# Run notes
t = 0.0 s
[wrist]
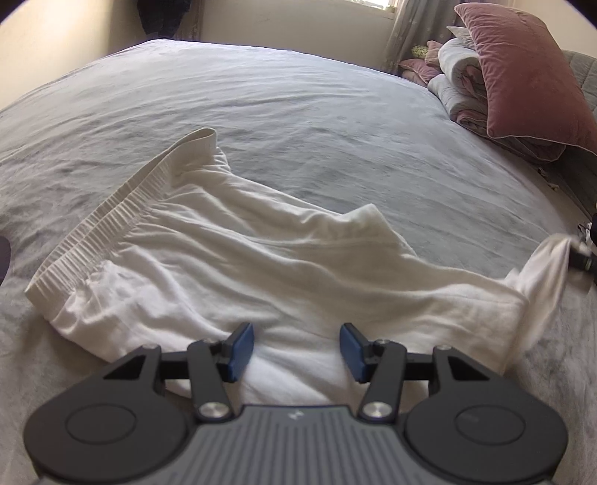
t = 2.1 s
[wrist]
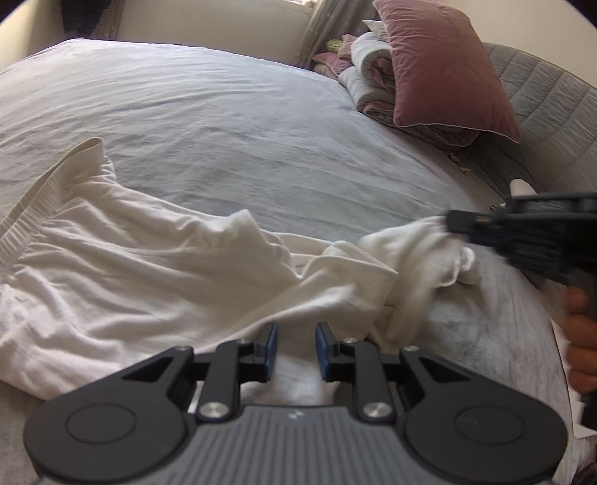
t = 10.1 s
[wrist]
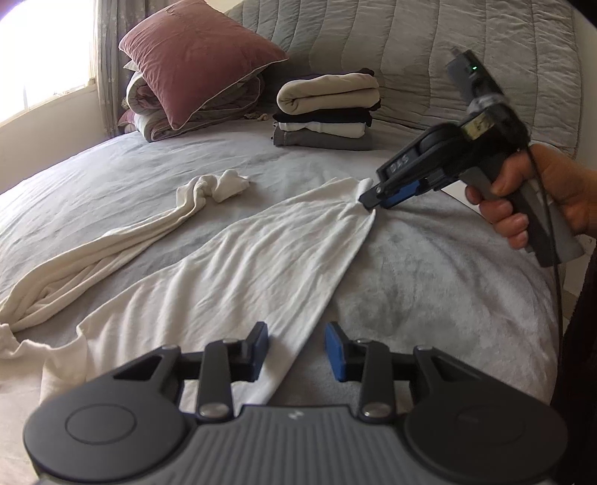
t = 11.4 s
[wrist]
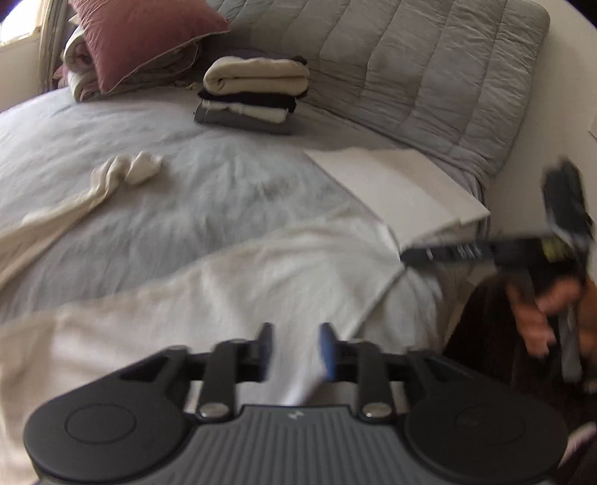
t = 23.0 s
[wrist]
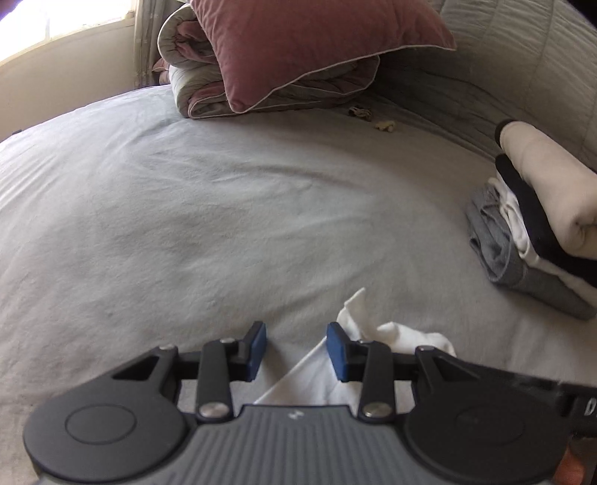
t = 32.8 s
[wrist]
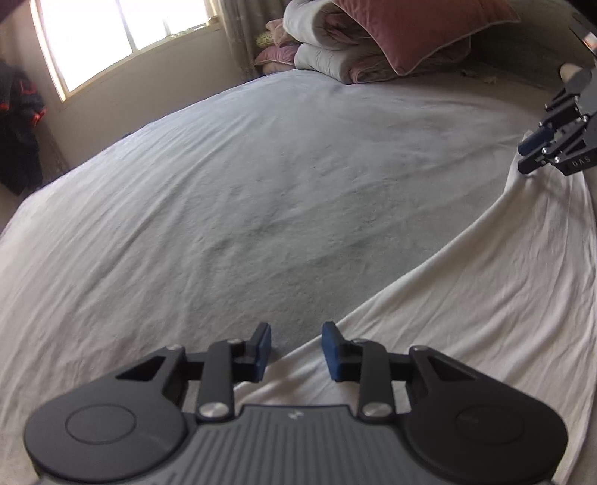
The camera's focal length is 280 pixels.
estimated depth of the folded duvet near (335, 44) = 58.4 centimetres
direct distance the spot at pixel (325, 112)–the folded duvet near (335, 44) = 34.7 centimetres
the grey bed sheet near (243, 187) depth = 31.4 centimetres
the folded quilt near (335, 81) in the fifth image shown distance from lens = 53.9 centimetres
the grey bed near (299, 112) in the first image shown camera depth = 42.8 centimetres
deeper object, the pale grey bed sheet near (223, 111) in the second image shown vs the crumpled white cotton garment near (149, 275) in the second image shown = the pale grey bed sheet
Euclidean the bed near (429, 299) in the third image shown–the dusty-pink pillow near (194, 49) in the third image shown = 88.3 centimetres
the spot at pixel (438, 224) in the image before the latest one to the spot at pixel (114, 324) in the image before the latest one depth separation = 10.6 centimetres
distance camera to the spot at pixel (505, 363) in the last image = 11.8 centimetres
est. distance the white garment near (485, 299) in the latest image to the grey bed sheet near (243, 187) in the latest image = 27.1 centimetres
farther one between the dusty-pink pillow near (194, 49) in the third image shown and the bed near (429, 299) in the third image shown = the dusty-pink pillow
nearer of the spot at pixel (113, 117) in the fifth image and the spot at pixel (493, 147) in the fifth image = the spot at pixel (493, 147) in the fifth image
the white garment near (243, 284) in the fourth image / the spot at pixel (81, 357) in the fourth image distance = 13.7 centimetres
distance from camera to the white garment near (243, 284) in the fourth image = 21.8 centimetres
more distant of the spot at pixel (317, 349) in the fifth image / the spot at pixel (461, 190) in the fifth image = the spot at pixel (461, 190) in the fifth image
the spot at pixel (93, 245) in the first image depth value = 17.1 centimetres
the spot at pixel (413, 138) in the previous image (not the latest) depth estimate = 43.9 centimetres
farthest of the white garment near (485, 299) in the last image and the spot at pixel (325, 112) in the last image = the spot at pixel (325, 112) in the last image
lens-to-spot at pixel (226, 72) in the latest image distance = 170.8 centimetres
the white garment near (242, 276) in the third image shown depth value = 20.8 centimetres
